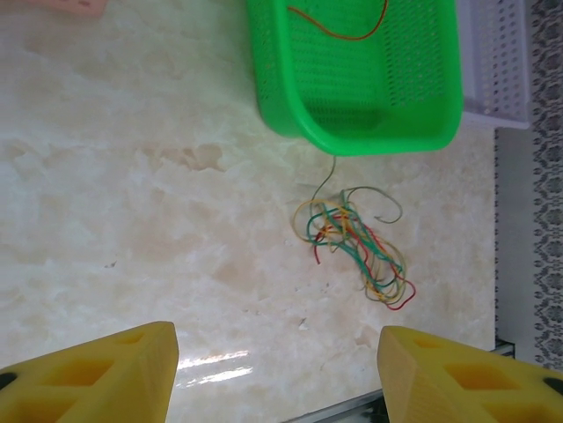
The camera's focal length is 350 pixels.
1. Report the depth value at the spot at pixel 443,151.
Depth: 56.4 cm.
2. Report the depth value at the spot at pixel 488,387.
Depth: 7.0 cm.
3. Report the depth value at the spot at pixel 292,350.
Depth: 38.4 cm.
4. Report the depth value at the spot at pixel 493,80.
Depth: 59.2 cm.
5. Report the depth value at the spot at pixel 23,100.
Depth: 25.5 cm.
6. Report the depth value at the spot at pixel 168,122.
Depth: 31.5 cm.
